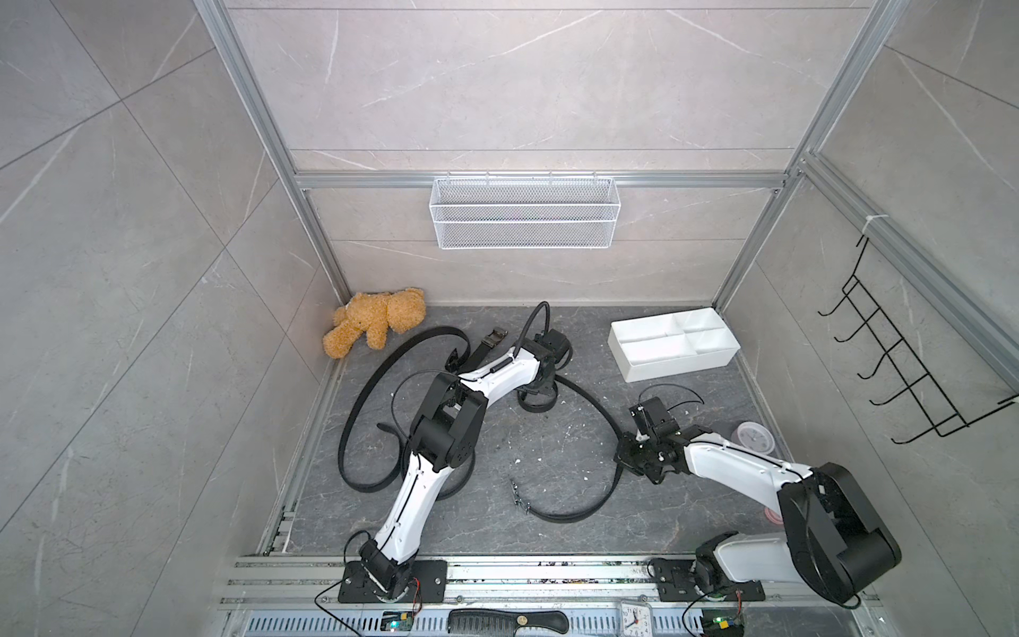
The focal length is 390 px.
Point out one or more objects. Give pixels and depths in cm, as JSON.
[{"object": "black belt with dark buckle", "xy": [463, 362], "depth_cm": 107.3}, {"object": "brown teddy bear", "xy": [399, 311], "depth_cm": 108.1}, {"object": "white compartment storage tray", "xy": [649, 347], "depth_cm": 108.0}]
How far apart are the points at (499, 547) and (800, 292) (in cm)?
91.8
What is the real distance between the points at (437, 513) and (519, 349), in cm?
41.3
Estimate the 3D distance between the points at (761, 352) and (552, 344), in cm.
67.1
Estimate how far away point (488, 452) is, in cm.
92.8
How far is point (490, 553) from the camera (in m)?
0.790
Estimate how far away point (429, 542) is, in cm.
80.2
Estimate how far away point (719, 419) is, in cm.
98.9
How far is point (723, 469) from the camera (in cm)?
57.1
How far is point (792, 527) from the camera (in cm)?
45.2
